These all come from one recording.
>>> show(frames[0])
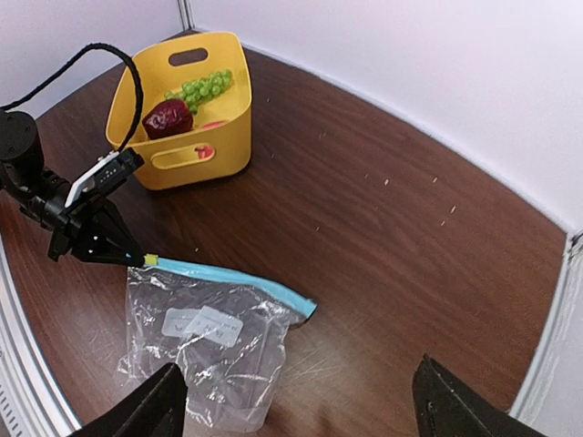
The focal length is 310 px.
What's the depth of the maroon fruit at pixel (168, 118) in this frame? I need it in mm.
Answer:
Approximately 449 mm.
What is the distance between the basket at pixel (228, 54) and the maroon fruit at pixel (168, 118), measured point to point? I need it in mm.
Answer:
Approximately 198 mm.
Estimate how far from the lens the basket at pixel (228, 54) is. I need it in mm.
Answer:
Approximately 540 mm.
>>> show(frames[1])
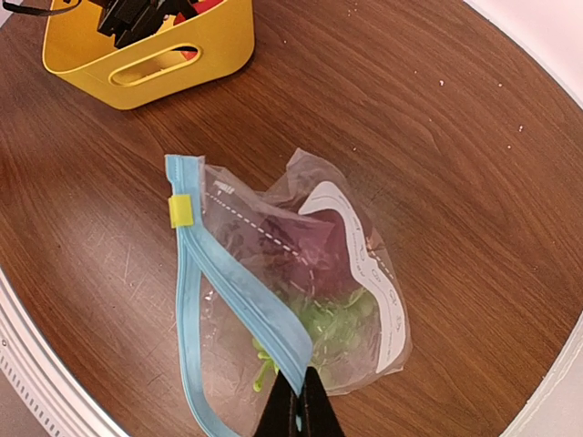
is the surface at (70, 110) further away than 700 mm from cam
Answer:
No.
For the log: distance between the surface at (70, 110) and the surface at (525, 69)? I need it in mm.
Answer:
Approximately 598 mm.
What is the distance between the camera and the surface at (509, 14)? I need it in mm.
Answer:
Approximately 294 mm.
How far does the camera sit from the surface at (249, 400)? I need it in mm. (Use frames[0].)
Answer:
Approximately 291 mm.
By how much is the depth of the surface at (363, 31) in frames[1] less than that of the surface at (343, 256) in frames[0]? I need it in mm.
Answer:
79 mm.
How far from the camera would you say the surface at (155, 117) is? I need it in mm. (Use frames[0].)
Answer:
Approximately 446 mm.
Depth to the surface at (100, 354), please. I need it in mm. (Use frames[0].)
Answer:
Approximately 306 mm.
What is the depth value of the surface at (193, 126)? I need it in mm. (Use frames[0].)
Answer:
Approximately 519 mm.
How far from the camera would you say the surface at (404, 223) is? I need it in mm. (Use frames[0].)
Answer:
Approximately 416 mm.
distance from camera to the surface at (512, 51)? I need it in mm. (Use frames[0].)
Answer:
Approximately 344 mm.
